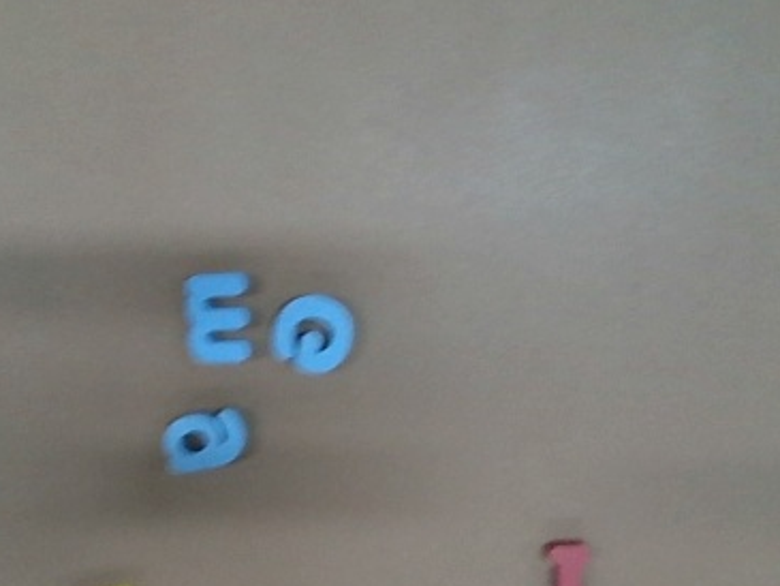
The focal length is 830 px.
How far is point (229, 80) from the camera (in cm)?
32.8
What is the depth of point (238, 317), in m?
0.338
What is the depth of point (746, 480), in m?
0.346
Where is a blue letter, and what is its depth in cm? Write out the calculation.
Location: (206, 319)
Edges: (217, 272), (217, 362)
Size in pixels = 362 - 272 = 90 px
Actual size ≈ 3.7 cm
Distance = focal length * actual size / size in pixels = 830 * 3.7 / 90 = 34.1 cm
